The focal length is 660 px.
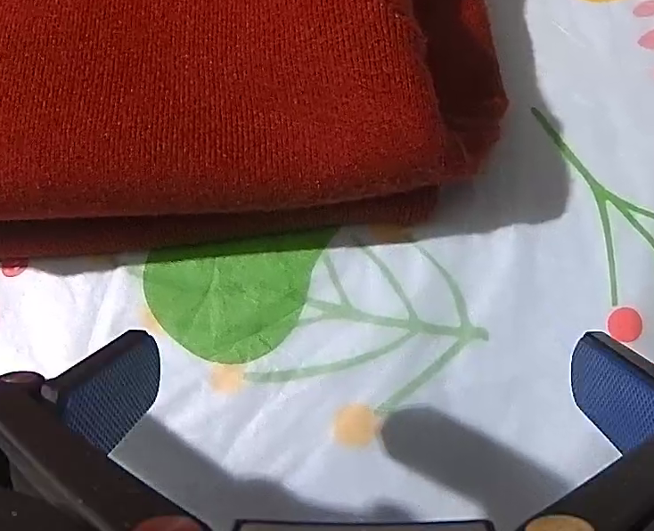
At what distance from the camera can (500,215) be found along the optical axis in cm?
22.6

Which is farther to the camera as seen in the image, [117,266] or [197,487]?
[117,266]

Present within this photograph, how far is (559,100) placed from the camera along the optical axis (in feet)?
0.798

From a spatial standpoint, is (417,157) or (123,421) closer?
(123,421)

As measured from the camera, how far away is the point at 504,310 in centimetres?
21.3

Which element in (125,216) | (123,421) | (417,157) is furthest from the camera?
(125,216)

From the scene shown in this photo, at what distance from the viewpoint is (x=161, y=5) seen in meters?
0.221

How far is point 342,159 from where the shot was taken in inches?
7.78

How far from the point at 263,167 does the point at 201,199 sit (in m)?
0.022

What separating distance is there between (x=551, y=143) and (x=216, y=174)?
123mm

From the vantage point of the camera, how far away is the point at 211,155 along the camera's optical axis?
0.201 metres

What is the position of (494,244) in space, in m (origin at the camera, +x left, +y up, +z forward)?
(-0.057, 0.007, 0.222)

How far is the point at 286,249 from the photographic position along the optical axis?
0.747 ft

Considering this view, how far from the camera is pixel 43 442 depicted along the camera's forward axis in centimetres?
7.7

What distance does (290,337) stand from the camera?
0.216 m

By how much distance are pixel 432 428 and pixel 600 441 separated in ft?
0.176

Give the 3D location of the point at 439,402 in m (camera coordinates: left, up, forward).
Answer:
(-0.035, -0.043, 0.204)

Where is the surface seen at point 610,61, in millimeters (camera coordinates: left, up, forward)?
(-117, 83, 249)

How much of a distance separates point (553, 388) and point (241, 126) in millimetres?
128

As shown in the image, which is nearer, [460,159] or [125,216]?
[460,159]

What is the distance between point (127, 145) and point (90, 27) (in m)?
0.055

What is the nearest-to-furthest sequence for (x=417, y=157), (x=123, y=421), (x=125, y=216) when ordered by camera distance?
(x=123, y=421)
(x=417, y=157)
(x=125, y=216)
